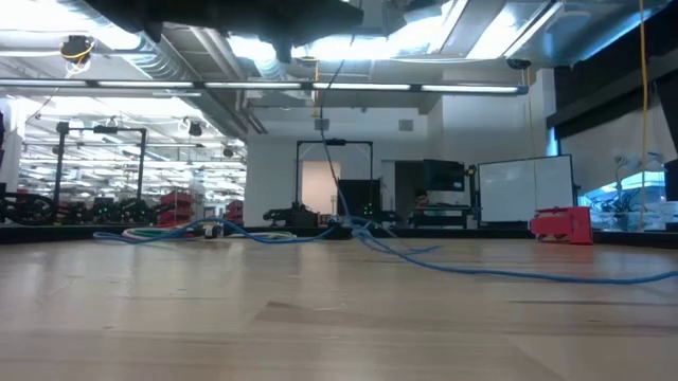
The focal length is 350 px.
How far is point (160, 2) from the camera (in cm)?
32.5
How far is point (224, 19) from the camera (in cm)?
33.5
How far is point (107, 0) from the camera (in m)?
0.33
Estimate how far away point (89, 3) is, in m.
0.33
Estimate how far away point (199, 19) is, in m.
0.34
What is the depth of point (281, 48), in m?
0.44
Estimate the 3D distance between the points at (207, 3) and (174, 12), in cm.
3.5
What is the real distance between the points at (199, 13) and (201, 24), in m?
0.01
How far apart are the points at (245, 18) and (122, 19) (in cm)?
13.3
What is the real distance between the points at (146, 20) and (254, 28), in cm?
10.1
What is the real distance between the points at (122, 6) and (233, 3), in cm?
11.5
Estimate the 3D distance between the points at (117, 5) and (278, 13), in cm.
17.4
